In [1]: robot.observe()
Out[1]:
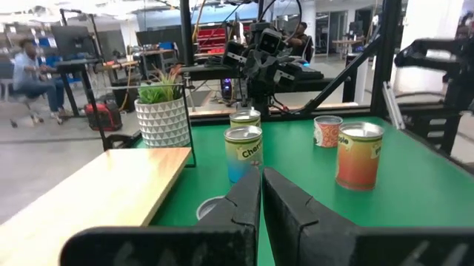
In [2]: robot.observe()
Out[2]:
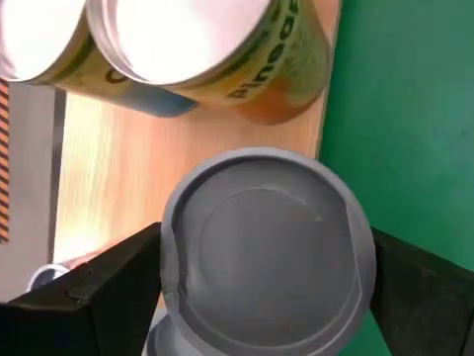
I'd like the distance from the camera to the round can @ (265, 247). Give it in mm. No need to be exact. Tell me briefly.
Looks like 97 mm.
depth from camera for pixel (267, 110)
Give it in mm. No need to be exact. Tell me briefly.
149 mm or so.
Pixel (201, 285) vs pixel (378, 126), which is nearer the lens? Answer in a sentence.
Pixel (201, 285) is closer to the camera.
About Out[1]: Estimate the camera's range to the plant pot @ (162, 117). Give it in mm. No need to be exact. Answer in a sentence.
I'd estimate 592 mm.
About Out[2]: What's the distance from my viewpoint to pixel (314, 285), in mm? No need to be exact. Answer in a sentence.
It's roughly 96 mm from the lens.
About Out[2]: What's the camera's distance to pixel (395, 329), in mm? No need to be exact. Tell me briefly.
Looks like 83 mm.
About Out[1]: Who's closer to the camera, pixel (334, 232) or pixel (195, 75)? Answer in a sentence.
The nearer one is pixel (334, 232).
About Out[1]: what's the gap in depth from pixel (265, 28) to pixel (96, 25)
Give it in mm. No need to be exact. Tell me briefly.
3673 mm.
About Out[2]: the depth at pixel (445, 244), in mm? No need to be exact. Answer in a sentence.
It's 195 mm away.
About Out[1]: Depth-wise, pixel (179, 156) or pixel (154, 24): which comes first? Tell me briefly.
Pixel (179, 156), by the look of it.
